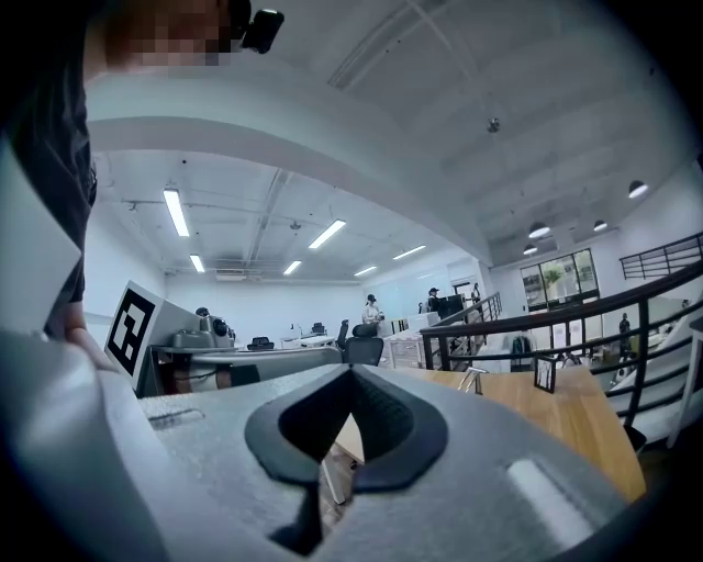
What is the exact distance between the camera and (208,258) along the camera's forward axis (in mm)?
4002

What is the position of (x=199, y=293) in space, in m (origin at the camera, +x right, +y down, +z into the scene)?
(-4.518, 0.367, 3.821)

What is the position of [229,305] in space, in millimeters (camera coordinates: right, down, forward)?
(-3745, 740, 4281)

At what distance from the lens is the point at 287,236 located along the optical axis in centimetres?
415.4

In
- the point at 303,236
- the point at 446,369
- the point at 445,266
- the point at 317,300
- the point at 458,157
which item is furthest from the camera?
the point at 317,300

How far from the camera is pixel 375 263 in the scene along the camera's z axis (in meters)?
6.474

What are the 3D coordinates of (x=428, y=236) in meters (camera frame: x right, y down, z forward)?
(2.590, -1.537, 5.325)

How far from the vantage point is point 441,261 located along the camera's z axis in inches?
200.96

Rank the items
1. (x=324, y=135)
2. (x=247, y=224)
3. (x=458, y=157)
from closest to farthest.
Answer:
(x=324, y=135) → (x=458, y=157) → (x=247, y=224)

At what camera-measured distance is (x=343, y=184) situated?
1104mm

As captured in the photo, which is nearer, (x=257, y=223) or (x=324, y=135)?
(x=324, y=135)

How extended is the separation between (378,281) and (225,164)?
218.06 inches

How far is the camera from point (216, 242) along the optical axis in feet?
11.183

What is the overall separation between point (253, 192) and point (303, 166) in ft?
7.126

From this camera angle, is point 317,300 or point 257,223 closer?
point 257,223

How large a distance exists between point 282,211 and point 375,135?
2.547 meters

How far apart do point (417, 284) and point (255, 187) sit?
17.171ft

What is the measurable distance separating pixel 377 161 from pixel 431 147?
197.2 centimetres

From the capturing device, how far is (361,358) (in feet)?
4.980

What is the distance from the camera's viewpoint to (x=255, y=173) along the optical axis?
6.609 ft

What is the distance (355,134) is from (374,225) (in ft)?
11.297

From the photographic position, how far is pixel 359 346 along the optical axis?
63.68 inches

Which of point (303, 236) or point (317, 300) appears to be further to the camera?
point (317, 300)
